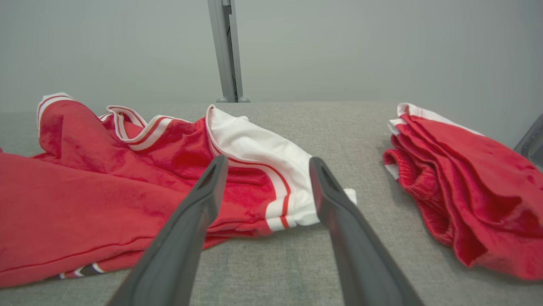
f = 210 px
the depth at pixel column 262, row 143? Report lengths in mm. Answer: The camera is 184mm from pixel column 262, row 143.
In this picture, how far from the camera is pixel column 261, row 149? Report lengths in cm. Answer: Somewhere near 17.4cm.
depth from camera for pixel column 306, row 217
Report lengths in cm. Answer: Close to 14.4cm.
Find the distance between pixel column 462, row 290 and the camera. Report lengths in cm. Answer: Roughly 13.1cm from the viewpoint.
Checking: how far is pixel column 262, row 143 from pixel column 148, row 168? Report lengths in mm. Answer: Straight line: 109mm.
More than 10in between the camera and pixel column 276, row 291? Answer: no
